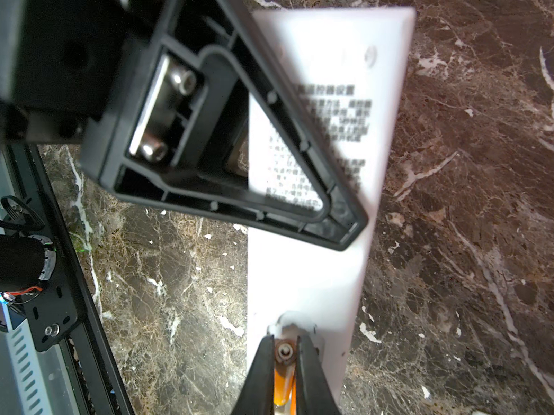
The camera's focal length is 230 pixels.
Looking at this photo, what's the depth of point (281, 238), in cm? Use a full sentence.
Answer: In this image, the depth of point (281, 238) is roughly 8.9 cm.
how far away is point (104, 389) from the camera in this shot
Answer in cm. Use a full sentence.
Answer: The estimated depth of point (104, 389) from the camera is 26.1 cm.
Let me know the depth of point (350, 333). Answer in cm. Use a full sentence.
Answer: From the viewpoint of this photo, point (350, 333) is 9.4 cm away.
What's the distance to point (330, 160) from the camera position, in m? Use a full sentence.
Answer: From where the picture was taken, point (330, 160) is about 0.069 m away.
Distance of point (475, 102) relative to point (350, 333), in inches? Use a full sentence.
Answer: The distance of point (350, 333) from point (475, 102) is about 10.1 in.
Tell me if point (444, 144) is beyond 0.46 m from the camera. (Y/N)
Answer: N
